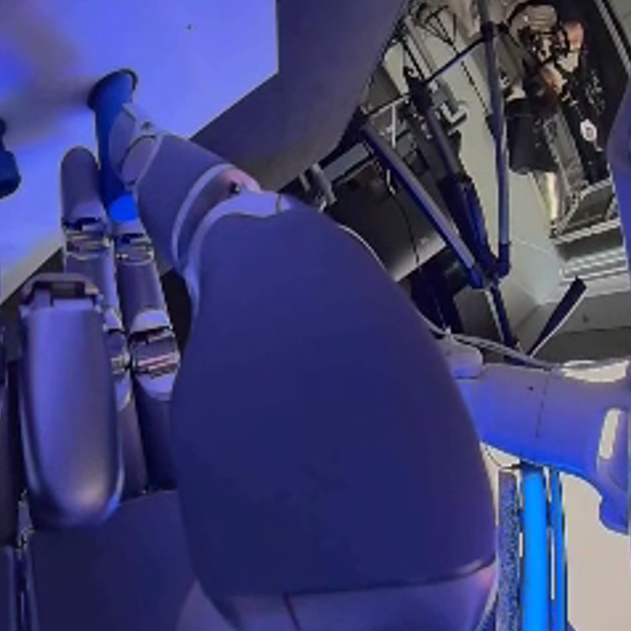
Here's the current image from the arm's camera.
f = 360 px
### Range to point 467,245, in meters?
Looks like 0.719 meters.

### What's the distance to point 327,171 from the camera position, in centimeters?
It's 132.2 centimeters away.

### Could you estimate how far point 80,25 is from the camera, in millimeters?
Roughly 79 millimeters.

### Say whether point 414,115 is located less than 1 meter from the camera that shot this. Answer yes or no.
yes

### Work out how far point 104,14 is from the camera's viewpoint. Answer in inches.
Looks like 3.3 inches.

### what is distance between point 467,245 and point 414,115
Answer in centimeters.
Roughly 26.1 centimeters in a straight line.

